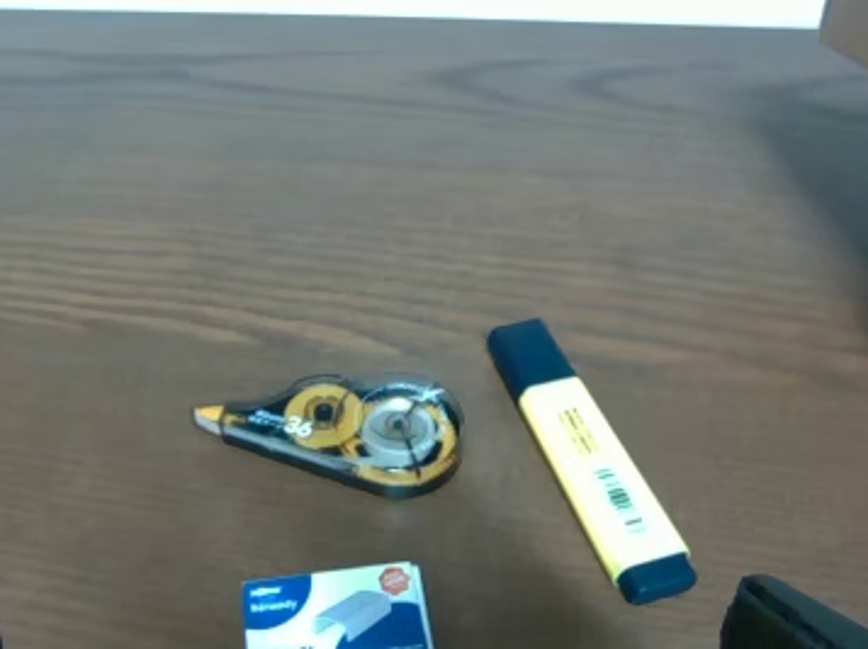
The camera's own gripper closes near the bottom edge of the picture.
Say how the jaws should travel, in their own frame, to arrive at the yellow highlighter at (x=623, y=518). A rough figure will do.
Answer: Right 9 centimetres, down 9 centimetres and forward 13 centimetres
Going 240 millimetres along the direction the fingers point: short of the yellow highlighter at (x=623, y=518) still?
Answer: No
